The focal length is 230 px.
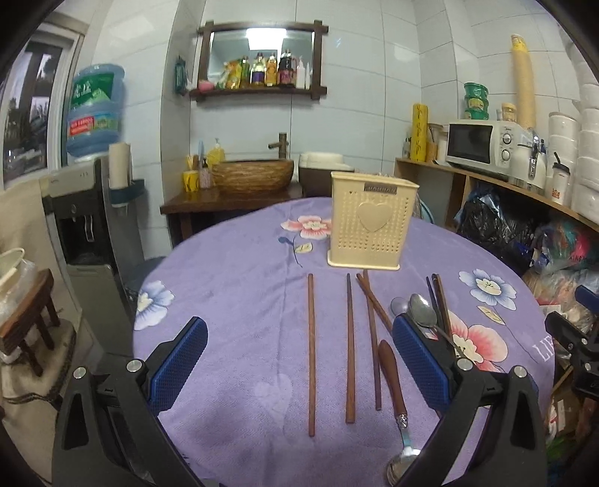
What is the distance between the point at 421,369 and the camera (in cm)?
7.6

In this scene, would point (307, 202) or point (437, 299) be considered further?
point (307, 202)

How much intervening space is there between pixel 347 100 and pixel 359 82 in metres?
0.17

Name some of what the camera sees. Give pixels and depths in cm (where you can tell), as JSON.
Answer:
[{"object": "water dispenser", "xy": [82, 209]}, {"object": "metal spoon", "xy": [423, 309], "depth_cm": 26.1}, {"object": "basin counter", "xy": [254, 176], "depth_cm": 86.5}, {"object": "cream perforated utensil holder", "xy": [370, 221], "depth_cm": 35.2}, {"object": "wooden-handled spoon", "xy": [393, 378], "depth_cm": 18.4}]

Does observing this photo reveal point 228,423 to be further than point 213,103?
No

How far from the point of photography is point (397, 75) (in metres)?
1.08

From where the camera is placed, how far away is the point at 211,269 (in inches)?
14.53

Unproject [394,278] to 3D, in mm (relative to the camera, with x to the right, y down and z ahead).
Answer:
(159, 45, 361)

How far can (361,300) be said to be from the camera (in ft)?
1.02

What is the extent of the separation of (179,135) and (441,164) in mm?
1328

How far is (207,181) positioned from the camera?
1.10 m

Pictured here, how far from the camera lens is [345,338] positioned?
24.4 cm

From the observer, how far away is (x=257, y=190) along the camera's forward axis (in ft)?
2.99

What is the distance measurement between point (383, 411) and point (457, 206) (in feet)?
4.21

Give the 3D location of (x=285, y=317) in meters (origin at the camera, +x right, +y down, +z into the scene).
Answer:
(-0.018, 0.080, 0.275)

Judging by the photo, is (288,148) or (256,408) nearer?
(256,408)

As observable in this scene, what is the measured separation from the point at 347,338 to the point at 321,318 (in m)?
0.04

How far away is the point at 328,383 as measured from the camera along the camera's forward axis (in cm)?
19.0
